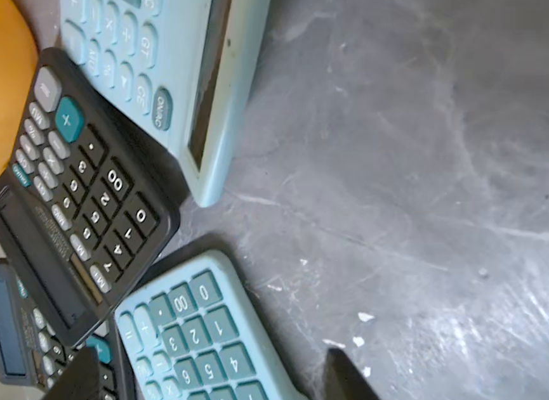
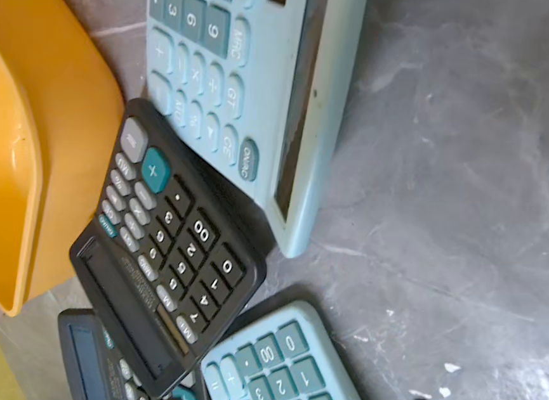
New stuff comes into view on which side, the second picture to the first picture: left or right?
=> right
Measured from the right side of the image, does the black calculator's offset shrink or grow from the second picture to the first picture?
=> grow
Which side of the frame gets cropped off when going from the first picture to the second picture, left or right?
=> right
